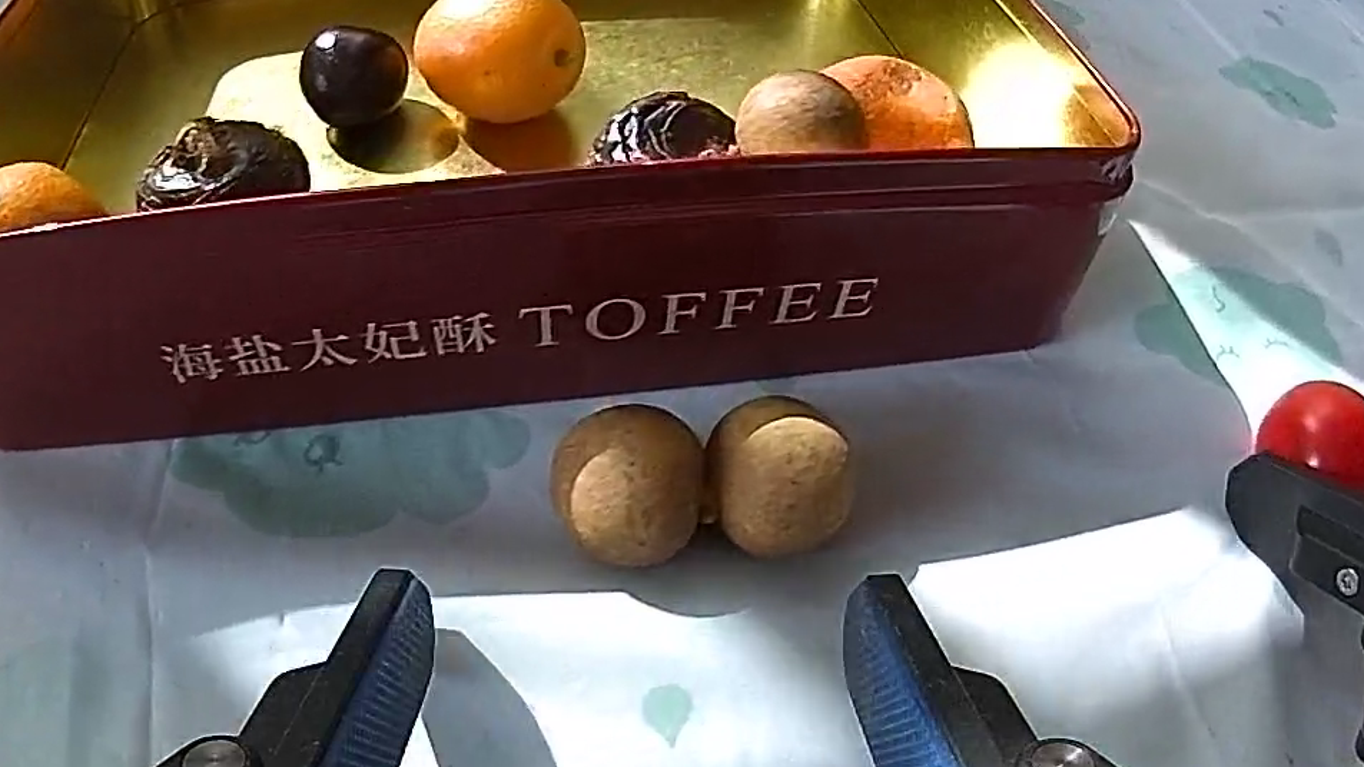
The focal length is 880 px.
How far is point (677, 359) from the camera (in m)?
0.15
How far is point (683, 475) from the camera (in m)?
0.13
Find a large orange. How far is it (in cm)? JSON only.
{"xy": [498, 46], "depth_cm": 18.6}
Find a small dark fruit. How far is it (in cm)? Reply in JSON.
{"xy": [673, 123], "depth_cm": 16.4}
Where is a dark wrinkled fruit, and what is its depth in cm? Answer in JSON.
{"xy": [212, 162], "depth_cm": 15.7}
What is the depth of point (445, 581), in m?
0.13
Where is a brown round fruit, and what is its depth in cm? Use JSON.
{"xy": [626, 472], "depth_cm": 12.6}
